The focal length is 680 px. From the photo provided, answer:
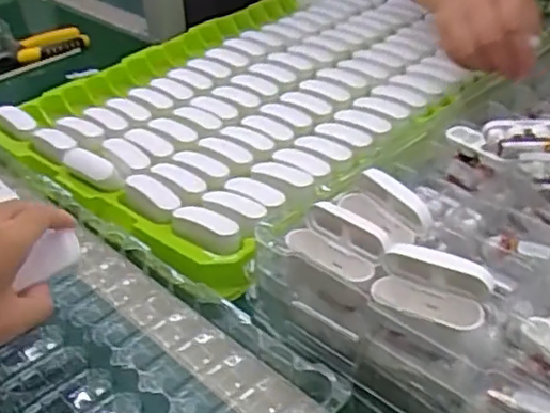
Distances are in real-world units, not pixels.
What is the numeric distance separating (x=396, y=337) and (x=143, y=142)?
1.152 feet

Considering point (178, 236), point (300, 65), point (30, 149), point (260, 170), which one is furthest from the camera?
point (300, 65)

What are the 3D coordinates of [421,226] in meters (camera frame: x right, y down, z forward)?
(0.096, 0.013, 0.449)

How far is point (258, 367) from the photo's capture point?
459mm

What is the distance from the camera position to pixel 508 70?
23.45 inches

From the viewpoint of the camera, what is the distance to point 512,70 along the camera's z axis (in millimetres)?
596

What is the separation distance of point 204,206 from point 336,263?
0.16 m

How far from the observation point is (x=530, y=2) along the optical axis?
23.57 inches

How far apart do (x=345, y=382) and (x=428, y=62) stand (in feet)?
1.51

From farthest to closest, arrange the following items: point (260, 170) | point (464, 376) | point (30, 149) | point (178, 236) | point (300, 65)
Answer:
1. point (300, 65)
2. point (30, 149)
3. point (260, 170)
4. point (178, 236)
5. point (464, 376)

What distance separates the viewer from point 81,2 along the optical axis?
115.0cm

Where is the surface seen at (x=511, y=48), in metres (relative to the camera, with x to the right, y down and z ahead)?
(0.194, -0.130, 0.568)

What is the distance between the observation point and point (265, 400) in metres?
0.43

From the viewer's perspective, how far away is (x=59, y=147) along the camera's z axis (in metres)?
0.67

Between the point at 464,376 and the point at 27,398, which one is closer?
the point at 464,376

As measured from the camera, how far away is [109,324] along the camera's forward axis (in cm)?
49.5

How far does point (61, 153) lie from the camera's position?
0.65 metres

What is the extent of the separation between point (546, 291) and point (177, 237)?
0.921ft

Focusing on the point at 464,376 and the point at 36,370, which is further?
the point at 36,370

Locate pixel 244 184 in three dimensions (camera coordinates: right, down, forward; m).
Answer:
(-0.027, -0.019, 0.594)

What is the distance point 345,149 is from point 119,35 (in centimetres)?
51.3

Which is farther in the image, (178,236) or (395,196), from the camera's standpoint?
(178,236)

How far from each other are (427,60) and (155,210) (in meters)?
0.38
